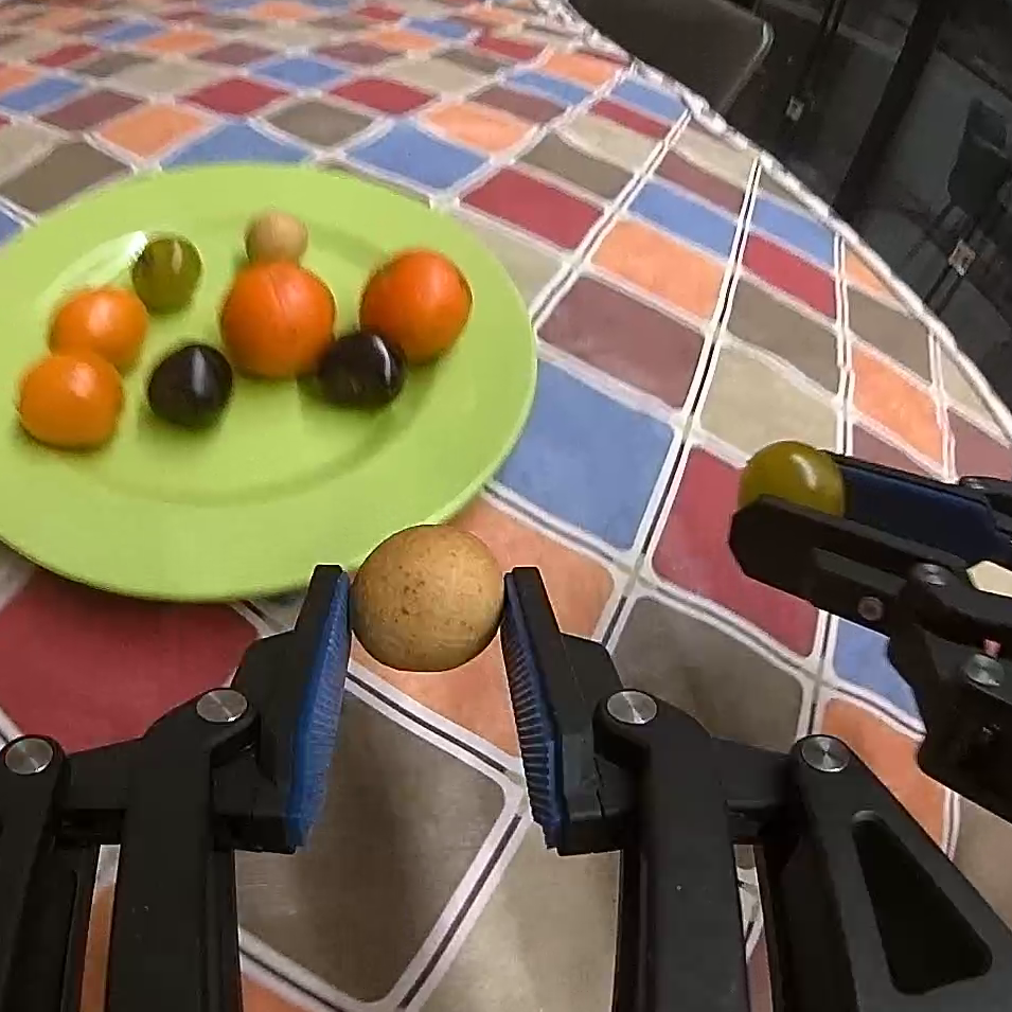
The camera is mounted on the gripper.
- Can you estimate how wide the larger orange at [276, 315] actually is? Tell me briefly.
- 1.5 inches
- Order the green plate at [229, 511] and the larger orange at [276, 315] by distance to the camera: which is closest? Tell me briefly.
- The green plate is in front.
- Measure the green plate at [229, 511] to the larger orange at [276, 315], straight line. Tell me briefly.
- Estimated: 2.5 inches.
